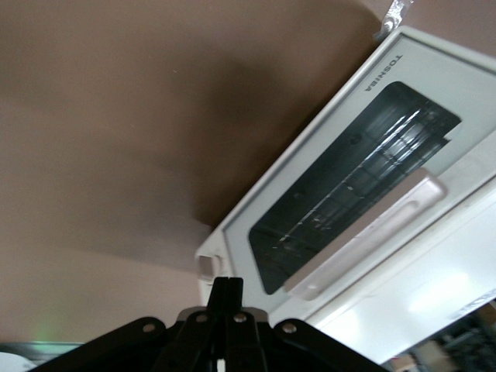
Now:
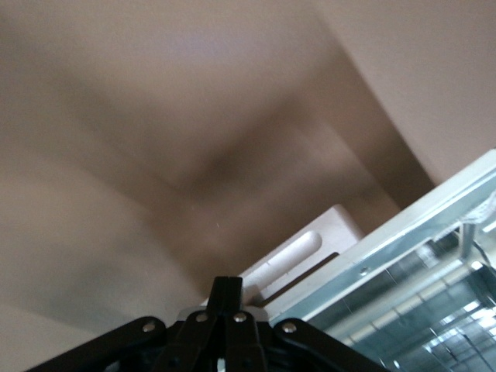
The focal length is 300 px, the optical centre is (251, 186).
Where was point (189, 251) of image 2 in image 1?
[158, 98]
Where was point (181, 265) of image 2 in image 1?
[156, 112]
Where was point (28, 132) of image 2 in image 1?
out of view
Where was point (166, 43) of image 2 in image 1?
out of view
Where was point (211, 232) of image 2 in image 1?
[170, 77]
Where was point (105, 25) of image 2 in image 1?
out of view
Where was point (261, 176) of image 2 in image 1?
[195, 16]
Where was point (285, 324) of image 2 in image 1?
on the gripper
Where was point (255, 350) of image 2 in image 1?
on the gripper
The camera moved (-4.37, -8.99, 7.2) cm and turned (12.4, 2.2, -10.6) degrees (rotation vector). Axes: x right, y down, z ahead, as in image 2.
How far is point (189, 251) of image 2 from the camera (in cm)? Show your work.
Match in image 1: (158, 98)
Lens distortion: small
Without the rotation = (158, 98) rotated by (-12.4, -2.2, 10.6) degrees = (161, 148)
Shift in y = 148 - 251 = -103 px
Pixels from centre = 148 - 186 = -38 px
Depth = (focal length × move down - pixels from centre × move ahead) / shift = (300 × (-8.99) - (-38) × 7.2) / (-103) = (-2697 - (-273.6)) / (-103) = -2423.4 / (-103) = 23.5 cm
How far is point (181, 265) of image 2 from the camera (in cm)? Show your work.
Match in image 1: (156, 112)
Lens distortion: small
Without the rotation = (156, 112) rotated by (-12.4, -2.2, 10.6) degrees = (156, 161)
Shift in y = 161 - 265 = -104 px
Pixels from centre = 161 - 186 = -25 px
Depth = (focal length × move down - pixels from centre × move ahead) / shift = (300 × (-8.99) - (-25) × 7.2) / (-104) = (-2697 - (-180)) / (-104) = -2517 / (-104) = 24.2 cm
